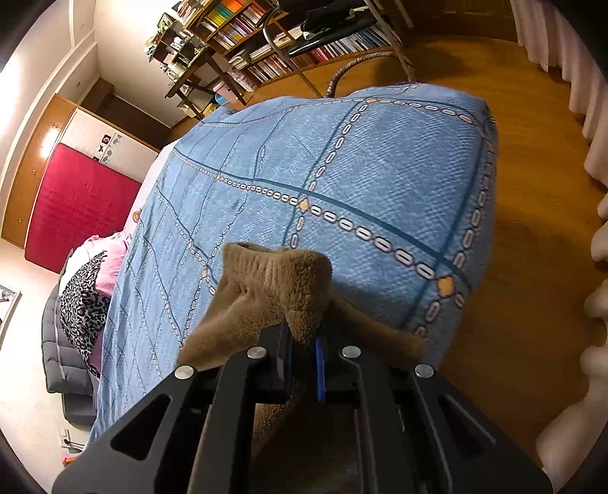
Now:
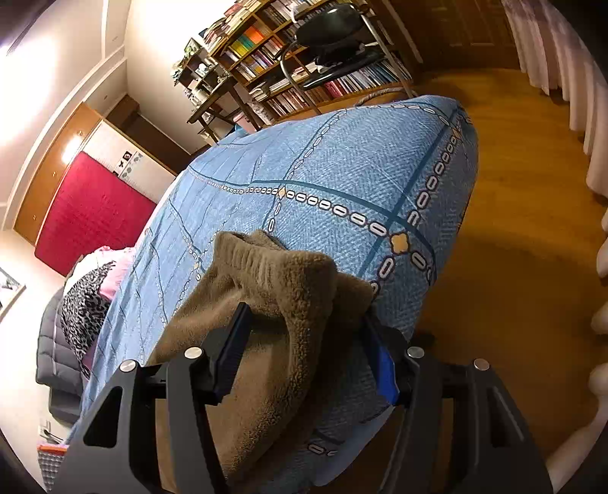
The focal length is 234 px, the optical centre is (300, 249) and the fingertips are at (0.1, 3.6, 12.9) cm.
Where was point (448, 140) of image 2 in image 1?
[486, 158]
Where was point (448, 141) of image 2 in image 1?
[486, 160]
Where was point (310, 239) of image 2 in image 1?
[348, 271]
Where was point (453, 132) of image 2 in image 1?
[488, 145]
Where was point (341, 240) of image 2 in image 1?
[385, 278]
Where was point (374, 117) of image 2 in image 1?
[406, 120]
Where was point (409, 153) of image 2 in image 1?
[453, 180]
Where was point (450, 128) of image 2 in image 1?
[485, 141]
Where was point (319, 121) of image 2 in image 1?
[335, 112]
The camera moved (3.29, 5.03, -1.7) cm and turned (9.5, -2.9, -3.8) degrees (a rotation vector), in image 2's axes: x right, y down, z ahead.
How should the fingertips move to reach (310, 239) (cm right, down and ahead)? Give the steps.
In image 1: (348, 271)
Lens distortion: small
Without the rotation = (348, 271) rotated by (-9.5, 2.9, 3.8) degrees = (359, 315)
Shift in y = 315 - 239 = 76 px
Pixels from centre = 315 - 249 = 66 px
Depth = (focal length * move down - pixels from centre * move ahead) / shift = (234 * 5.03 - 66 * (-1.7)) / 76 = (1177.02 - (-112.2)) / 76 = 1289.22 / 76 = 17.0 cm
Right of the camera = (x - centre x) * depth / focal length = (310 - 300) * 17.0 / 234 = 0.7 cm
Down from the camera = (y - centre y) * depth / focal length = (239 - 249) * 17.0 / 234 = -0.7 cm
From the fingertips = (right, down, depth) - fingertips = (0.7, -0.7, 17.0) - (0.1, 3.6, 12.9) = (0.6, -4.3, 4.1) cm
Between the fingers? no
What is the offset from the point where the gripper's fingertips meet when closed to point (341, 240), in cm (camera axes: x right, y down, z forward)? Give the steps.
In image 1: (385, 278)
Lens distortion: small
Without the rotation = (385, 278) rotated by (-9.5, 2.9, 3.8) degrees = (399, 326)
Shift in y = 326 - 240 = 86 px
Pixels from centre = 326 - 249 = 77 px
Depth = (focal length * move down - pixels from centre * move ahead) / shift = (234 * 5.03 - 77 * (-1.7)) / 86 = (1177.02 - (-130.9)) / 86 = 1307.92 / 86 = 15.2 cm
Right of the camera = (x - centre x) * depth / focal length = (341 - 300) * 15.2 / 234 = 2.7 cm
Down from the camera = (y - centre y) * depth / focal length = (240 - 249) * 15.2 / 234 = -0.6 cm
From the fingertips = (right, down, depth) - fingertips = (2.7, -0.6, 15.2) - (0.1, 3.6, 12.9) = (2.6, -4.2, 2.3) cm
Between the fingers? no
